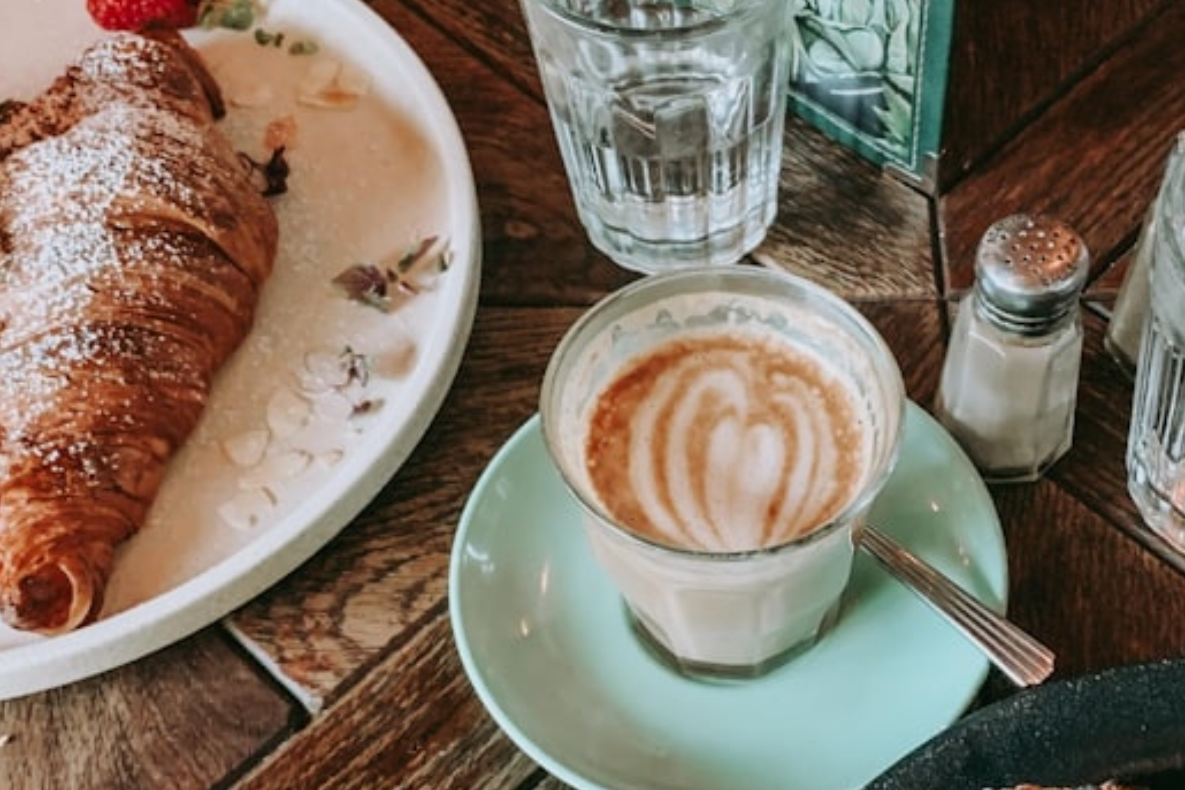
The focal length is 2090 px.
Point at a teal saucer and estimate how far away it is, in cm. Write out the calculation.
Location: (716, 726)
Opposite edges: (459, 652), (979, 652)
Size in pixels = 979 - 459 = 520 px
Physical size ≈ 13.3 cm
Depth = focal length * physical size / size in pixels = 2090 * 13.3 / 520 = 53.5 cm
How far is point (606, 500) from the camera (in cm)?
53.4
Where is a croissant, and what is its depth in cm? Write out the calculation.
Location: (83, 316)
Opposite edges: (10, 620), (157, 35)
Size in pixels = sqrt((157 - 10)^2 + (620 - 35)^2) = 603 px
Physical size ≈ 16.8 cm
Depth = focal length * physical size / size in pixels = 2090 * 16.8 / 603 = 58.2 cm
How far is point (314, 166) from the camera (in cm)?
63.4
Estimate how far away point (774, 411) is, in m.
0.555
